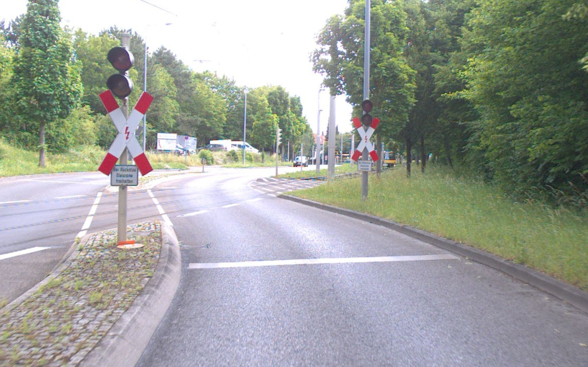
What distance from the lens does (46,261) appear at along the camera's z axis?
10.8 metres

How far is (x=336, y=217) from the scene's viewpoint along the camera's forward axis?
17845 mm

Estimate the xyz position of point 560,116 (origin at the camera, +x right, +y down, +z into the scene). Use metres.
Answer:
(5.77, -1.39, 15.00)

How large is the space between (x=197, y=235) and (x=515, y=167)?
11913mm

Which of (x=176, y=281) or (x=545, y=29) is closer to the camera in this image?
(x=176, y=281)

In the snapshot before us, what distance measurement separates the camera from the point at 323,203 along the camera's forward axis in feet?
70.1

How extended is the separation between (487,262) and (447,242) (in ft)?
6.17

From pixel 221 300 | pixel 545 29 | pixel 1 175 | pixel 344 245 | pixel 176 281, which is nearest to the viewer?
pixel 221 300

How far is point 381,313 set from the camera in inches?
273

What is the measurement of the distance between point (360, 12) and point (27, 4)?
20.5 metres

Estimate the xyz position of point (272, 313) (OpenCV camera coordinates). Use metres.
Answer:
(-0.21, 1.22, 7.09)

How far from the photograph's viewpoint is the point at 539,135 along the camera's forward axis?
17399 mm

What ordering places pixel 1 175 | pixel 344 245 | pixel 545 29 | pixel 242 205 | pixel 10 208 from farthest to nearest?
1. pixel 1 175
2. pixel 242 205
3. pixel 10 208
4. pixel 545 29
5. pixel 344 245

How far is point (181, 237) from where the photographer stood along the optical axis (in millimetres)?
13804

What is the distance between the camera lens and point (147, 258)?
32.1ft

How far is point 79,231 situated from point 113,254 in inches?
187

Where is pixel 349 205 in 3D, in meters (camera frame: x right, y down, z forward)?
(1.52, 0.57, 19.54)

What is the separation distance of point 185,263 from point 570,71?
9319mm

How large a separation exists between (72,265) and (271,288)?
9.13 feet

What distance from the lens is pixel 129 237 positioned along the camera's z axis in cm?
1146

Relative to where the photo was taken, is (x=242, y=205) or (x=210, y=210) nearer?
(x=210, y=210)

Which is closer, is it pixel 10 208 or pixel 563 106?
pixel 563 106

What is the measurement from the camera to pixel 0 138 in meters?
49.4
